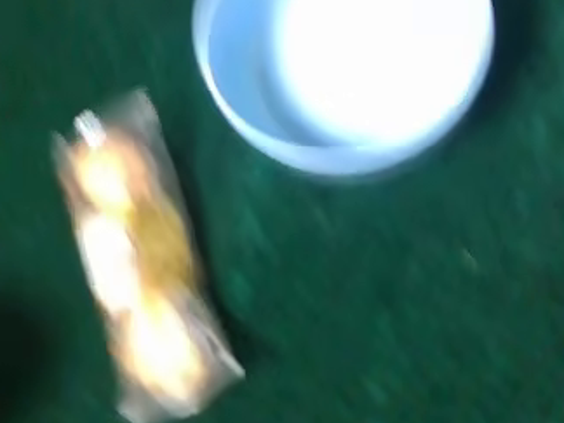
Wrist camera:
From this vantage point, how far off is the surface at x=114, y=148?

About 44.8 centimetres from the camera.

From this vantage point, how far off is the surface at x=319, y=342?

About 44.4 centimetres from the camera.

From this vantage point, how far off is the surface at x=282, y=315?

About 44.8 centimetres from the camera.

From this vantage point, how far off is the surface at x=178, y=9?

About 48.4 centimetres from the camera.

